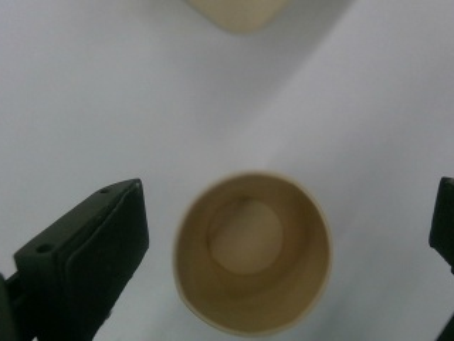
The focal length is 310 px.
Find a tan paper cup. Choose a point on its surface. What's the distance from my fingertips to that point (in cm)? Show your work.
Where the fingertips would meet: at (284, 191), depth ≈ 11.4 cm
Tan paper cup: at (253, 249), depth ≈ 21.8 cm
Forward = object depth − fingertip depth = 21.8 − 11.4 = 10.4 cm
Right of the fingertips ≈ -1.3 cm
Down from the fingertips ≈ 4.8 cm
Straight-line distance = √(forward² + right² + down²) = √(10.4² + (-1.3)² + 4.8²) = 11.5 cm
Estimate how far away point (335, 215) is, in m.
0.227
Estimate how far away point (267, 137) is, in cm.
22.9
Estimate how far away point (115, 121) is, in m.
0.221
